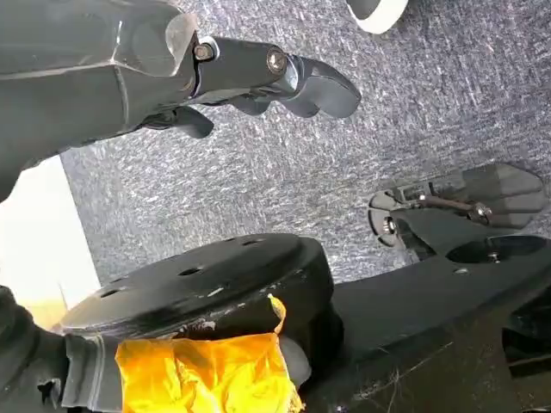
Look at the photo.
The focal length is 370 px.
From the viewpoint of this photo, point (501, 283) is 8.3 centimeters away.
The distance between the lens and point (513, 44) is 18.4 centimeters.
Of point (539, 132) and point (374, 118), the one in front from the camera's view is point (539, 132).
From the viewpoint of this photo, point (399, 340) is 7.0 centimeters away.
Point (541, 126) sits 18.7 centimeters from the camera.
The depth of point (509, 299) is 7.8 centimeters.
